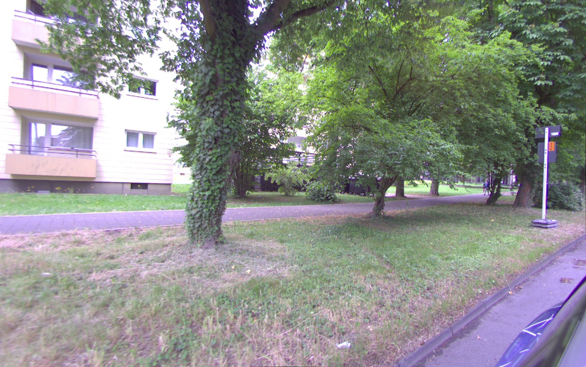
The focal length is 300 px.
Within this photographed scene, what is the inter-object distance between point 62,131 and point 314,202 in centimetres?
1257

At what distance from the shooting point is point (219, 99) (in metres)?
3.93

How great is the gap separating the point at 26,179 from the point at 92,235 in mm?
10622

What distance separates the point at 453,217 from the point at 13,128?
1778 cm

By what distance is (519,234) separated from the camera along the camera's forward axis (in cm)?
738

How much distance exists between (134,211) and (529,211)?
14970mm

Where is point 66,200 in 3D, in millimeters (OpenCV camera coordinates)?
(-8176, 719, 11121)

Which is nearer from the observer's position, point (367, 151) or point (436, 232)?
point (367, 151)

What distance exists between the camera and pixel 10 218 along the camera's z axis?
712cm

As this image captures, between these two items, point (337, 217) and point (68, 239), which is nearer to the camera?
point (68, 239)

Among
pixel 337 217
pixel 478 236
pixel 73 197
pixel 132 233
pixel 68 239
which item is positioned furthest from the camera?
pixel 73 197

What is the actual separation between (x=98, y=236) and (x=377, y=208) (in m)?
8.03

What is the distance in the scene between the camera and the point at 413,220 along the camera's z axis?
9486 millimetres

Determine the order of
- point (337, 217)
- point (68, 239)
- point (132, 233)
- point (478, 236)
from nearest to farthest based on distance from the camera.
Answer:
1. point (68, 239)
2. point (132, 233)
3. point (478, 236)
4. point (337, 217)

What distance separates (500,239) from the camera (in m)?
7.16

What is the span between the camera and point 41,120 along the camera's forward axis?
46.1ft

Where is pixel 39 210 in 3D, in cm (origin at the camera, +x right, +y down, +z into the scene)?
(-672, 79, 816)

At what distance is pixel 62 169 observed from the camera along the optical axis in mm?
13125

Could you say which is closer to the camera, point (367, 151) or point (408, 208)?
point (367, 151)

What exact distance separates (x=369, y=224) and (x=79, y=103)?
13305mm

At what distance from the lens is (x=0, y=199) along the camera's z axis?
10.5 metres

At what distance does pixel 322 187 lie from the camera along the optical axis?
15763mm

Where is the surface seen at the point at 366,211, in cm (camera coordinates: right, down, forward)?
(284, 112, 1110)
